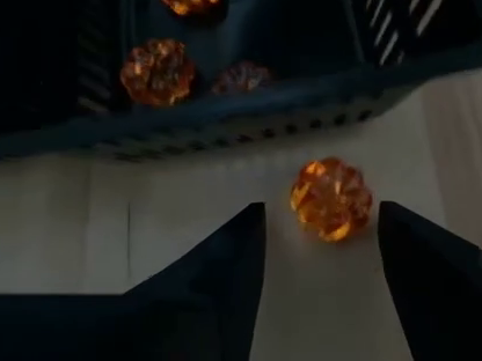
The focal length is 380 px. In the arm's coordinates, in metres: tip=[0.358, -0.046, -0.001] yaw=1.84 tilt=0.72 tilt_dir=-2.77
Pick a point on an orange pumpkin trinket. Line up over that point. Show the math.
Orange pumpkin trinket: at (330, 196)
Where the gripper would land: (320, 219)
Error right in the picture ≈ 0.003 m
Error up in the picture ≈ 0.006 m
Picture right, in the arm's axes = (cos(yaw), sin(yaw)) = (cos(1.84), sin(1.84)) = (-0.266, 0.964)
Picture up, in the arm's axes = (-sin(yaw), cos(yaw)) = (-0.964, -0.266)
Move = error right · picture right + error up · picture up = 0.003 · (-0.266, 0.964) + 0.006 · (-0.964, -0.266) = (-0.007, 0.001) m
Target = tip + move = (0.358, -0.046) + (-0.007, 0.001) = (0.351, -0.045) m
Distance to move = √((-0.007)² + 0.001²) = 0.007 m
Lined up already (within 0.02 m)? 0.007 < 0.02, so yes
